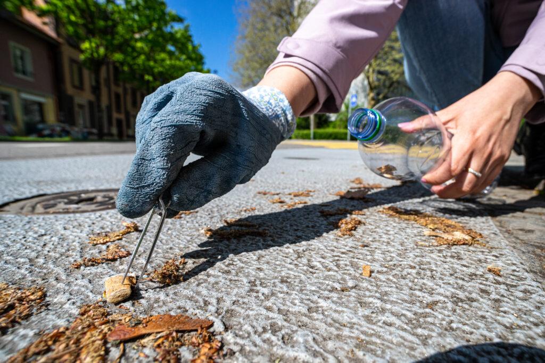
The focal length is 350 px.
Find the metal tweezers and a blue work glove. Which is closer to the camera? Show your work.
Metal tweezers: at (141, 237), depth ≈ 24.6 cm
Blue work glove: at (203, 134), depth ≈ 27.2 cm
Depths: 24.6 < 27.2
Closer: metal tweezers
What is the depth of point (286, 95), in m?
0.324
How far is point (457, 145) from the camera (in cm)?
34.7
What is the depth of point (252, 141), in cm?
28.8
